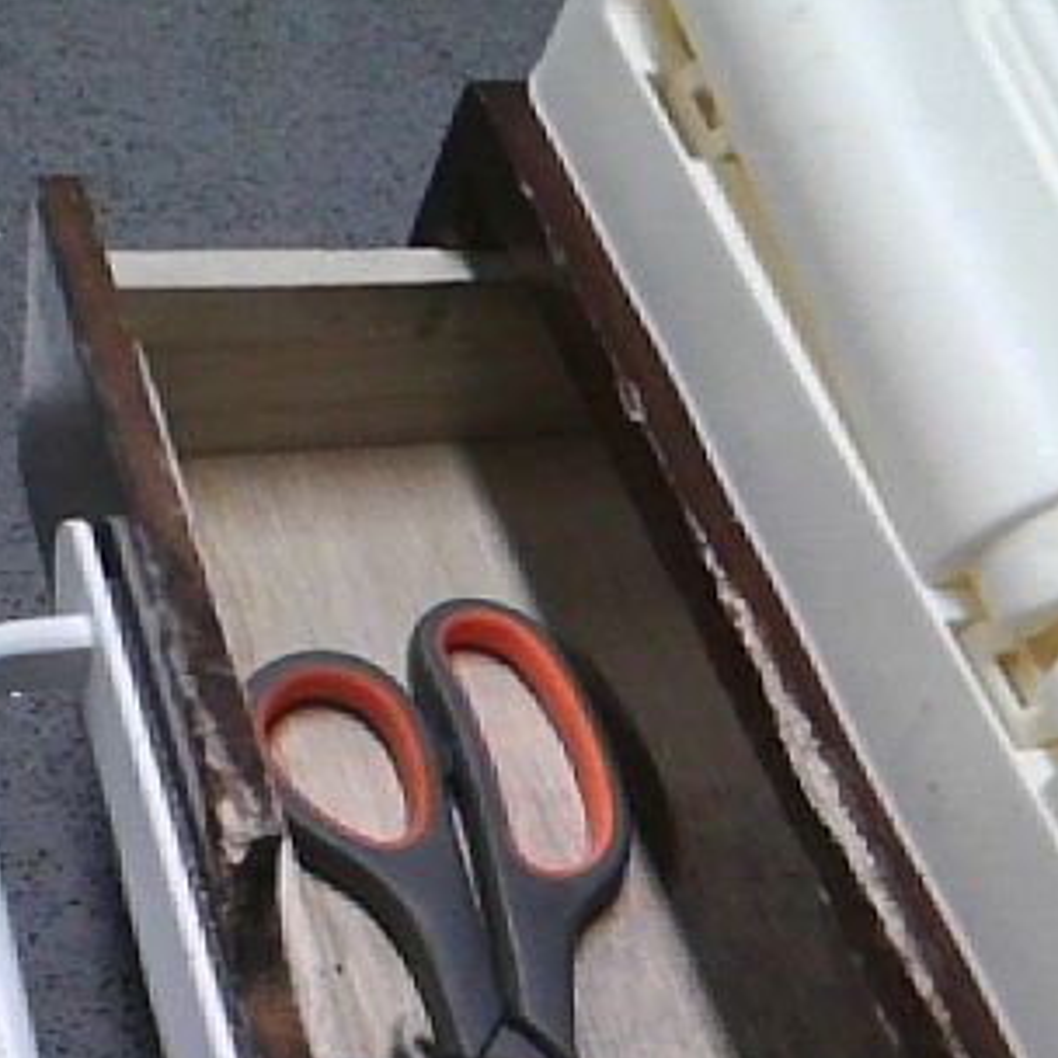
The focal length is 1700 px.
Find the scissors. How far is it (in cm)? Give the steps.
Pixel: (482, 913)
Edge pixels: (377, 918), (628, 834)
Apparent size = √((628 − 377)² + (918 − 834)²) = 265 px
Actual size ≈ 5.0 cm
Depth = focal length × actual size ÷ apparent size = 1700 × 5.0 ÷ 265 = 32.1 cm
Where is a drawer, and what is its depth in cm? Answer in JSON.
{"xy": [321, 443], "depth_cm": 36.5}
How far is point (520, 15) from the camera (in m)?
0.70
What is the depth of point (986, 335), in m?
0.23
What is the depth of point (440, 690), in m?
0.33
